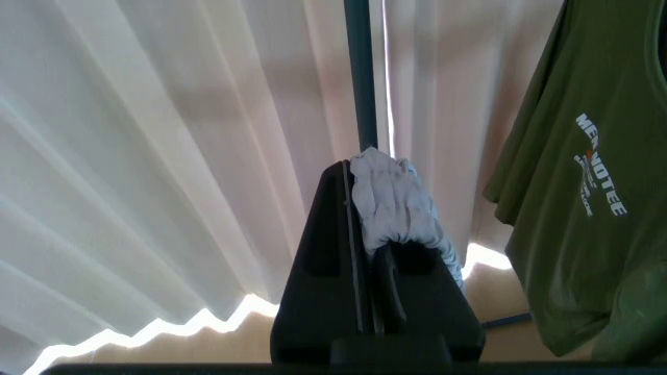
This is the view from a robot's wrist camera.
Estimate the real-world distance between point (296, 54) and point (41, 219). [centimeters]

Approximately 59.4 centimeters.

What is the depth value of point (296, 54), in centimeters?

49.2 centimeters.

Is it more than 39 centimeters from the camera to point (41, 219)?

yes

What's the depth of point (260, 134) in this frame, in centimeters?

Estimated at 57.8 centimeters.

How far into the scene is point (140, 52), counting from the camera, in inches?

About 17.7 inches from the camera.

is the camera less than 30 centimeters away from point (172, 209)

no

